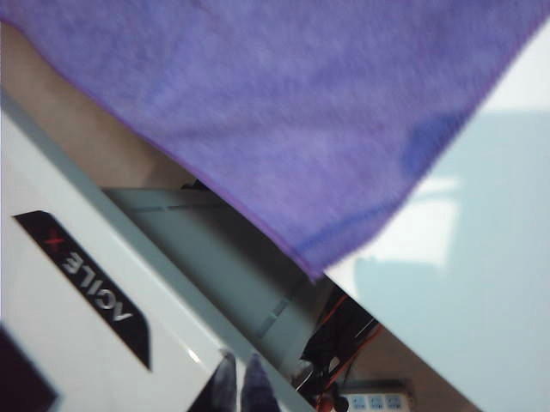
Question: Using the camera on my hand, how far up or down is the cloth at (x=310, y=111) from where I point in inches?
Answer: 0.8 inches up

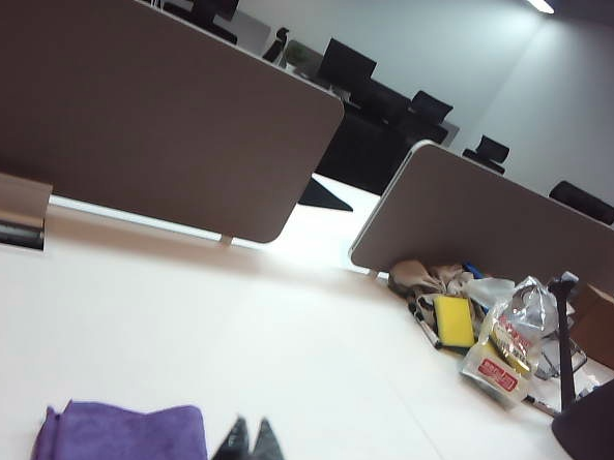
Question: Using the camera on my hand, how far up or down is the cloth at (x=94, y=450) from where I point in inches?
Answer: 10.9 inches down

